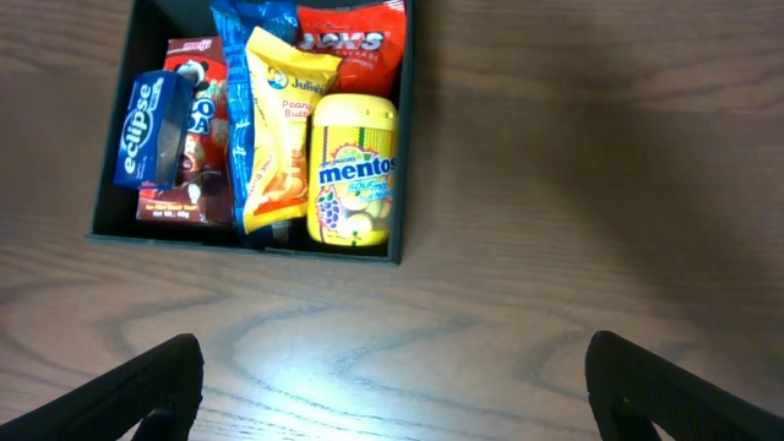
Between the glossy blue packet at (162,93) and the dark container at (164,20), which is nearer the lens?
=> the glossy blue packet
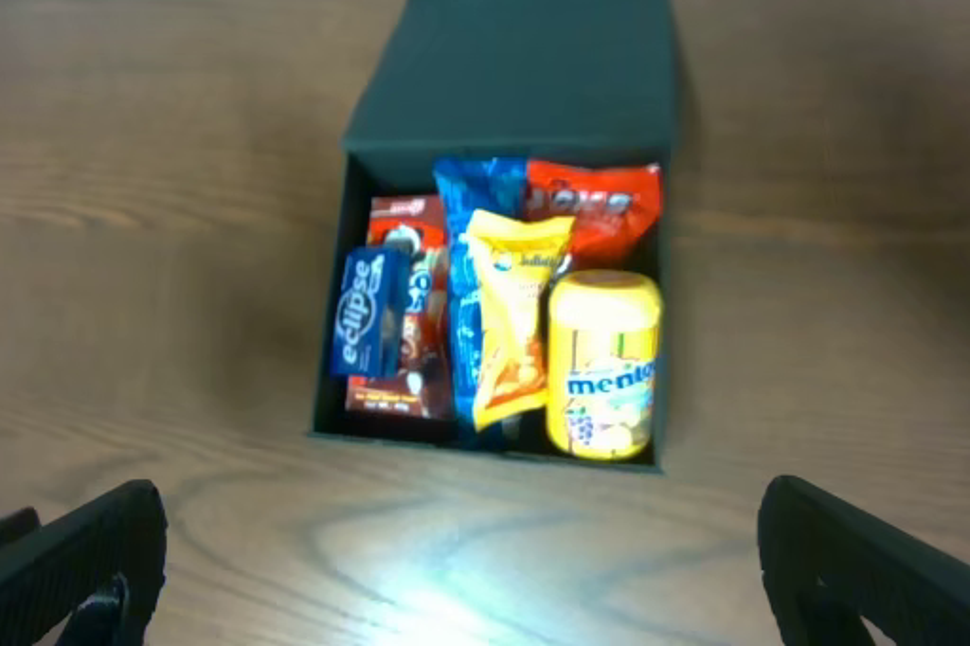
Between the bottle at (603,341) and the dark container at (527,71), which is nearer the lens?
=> the bottle
